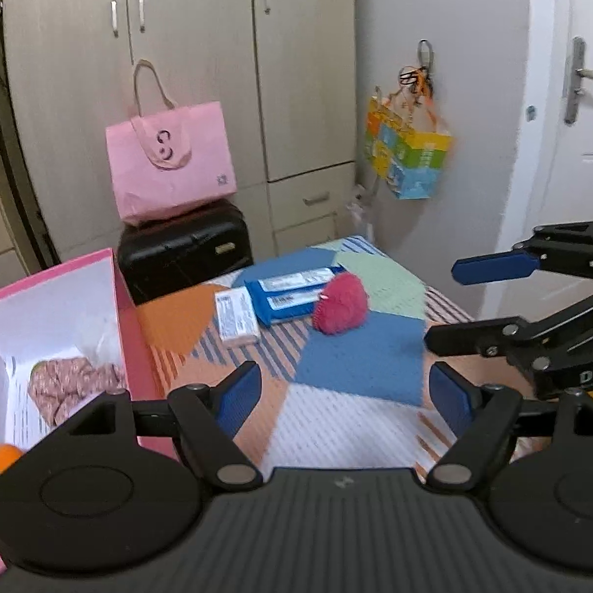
Operator: Which direction, right or left, would a robot push the black suitcase located at (x=185, y=249) to get it to the colourful bag located at (x=407, y=151)?
Robot: Right.
Operator: Using the wrist camera's axes, express the position of the colourful bag located at (x=407, y=151) relative to the floral cloth located at (x=72, y=382) as left/right, up/down and forward/back distances. In cm, please.
Robot: Right 41.5 cm; up 41.6 cm; forward 59.1 cm.
Operator: Camera directions only: what left/right, up/down and forward/back move takes the black suitcase located at (x=185, y=249) to the pink tote bag located at (x=171, y=161)? In cm, please.
Robot: Left 4.2 cm; up 22.3 cm; back 3.4 cm.
Operator: Which way does the fluffy pink ball have to go in the picture to reach the pink tote bag located at (x=171, y=161)? Up or down?
Robot: Up.
